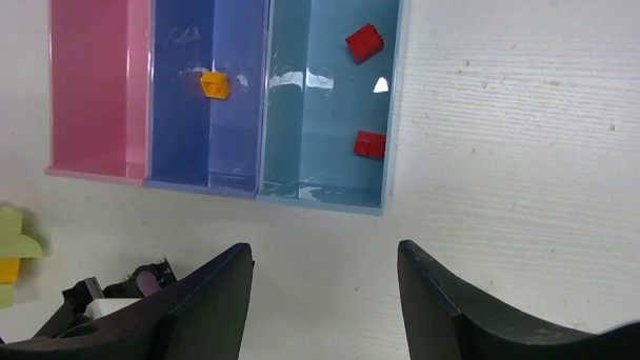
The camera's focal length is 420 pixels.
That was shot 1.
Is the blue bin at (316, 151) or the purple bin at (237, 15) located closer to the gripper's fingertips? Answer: blue bin
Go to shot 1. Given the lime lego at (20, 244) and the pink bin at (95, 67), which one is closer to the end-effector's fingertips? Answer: pink bin
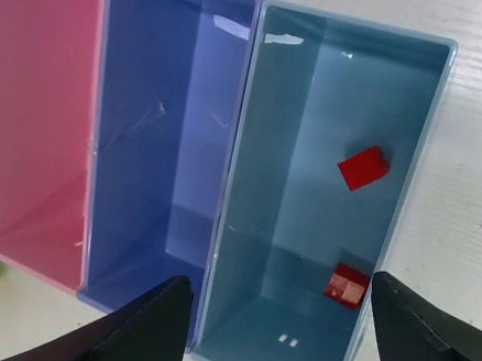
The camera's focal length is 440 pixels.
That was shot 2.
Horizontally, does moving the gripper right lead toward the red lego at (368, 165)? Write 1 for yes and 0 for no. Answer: 1
